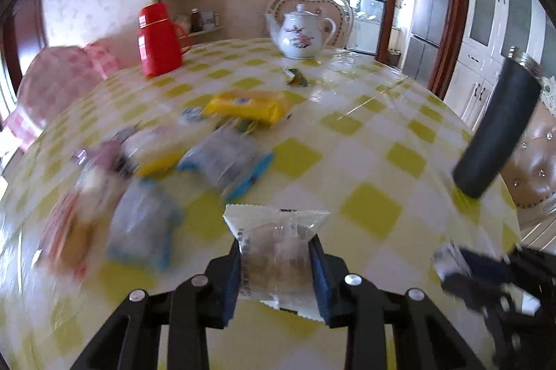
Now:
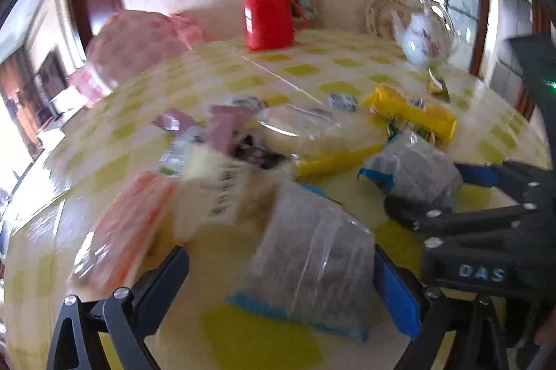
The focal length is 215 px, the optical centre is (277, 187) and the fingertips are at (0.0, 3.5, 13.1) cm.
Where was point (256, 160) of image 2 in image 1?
[123, 171]
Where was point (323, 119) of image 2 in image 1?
[156, 135]
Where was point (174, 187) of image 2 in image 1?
[77, 197]
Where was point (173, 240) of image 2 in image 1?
[79, 225]
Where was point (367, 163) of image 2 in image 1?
[182, 159]
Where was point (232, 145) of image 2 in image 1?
[115, 163]
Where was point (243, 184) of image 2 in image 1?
[112, 188]
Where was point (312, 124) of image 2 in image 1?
[148, 141]
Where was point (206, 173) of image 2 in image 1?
[93, 186]
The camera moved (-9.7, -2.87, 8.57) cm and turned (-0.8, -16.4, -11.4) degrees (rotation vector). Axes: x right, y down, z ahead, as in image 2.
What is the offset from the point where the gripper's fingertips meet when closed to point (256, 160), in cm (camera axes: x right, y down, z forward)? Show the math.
Same point in image 1: (123, 171)
Lens distortion: too large to triangulate
Estimated depth ≈ 16.3 cm
Right of the camera = (x − centre x) × depth ÷ focal length = (256 − 277) × 16.3 ÷ 215 = -1.6 cm
Down from the camera = (y − centre y) × depth ÷ focal length = (160 − 187) × 16.3 ÷ 215 = -2.0 cm
From the fingertips = (right, down, depth) − fingertips = (-1.6, -2.0, 16.3) − (0.0, 3.5, 13.1) = (-1.6, -5.5, 3.2) cm
Is that point where the fingertips would close? no
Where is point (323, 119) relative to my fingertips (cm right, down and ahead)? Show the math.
Same point in image 1: (156, 135)
Lens distortion: too large to triangulate
Estimated depth ≈ 16.2 cm
Right of the camera ≈ 3.7 cm
Down from the camera ≈ -5.4 cm
From the fingertips = (right, down, depth) − fingertips = (3.7, -5.4, 16.2) − (0.0, 3.5, 13.1) = (3.7, -8.9, 3.1) cm
Is that point where the fingertips would close? no
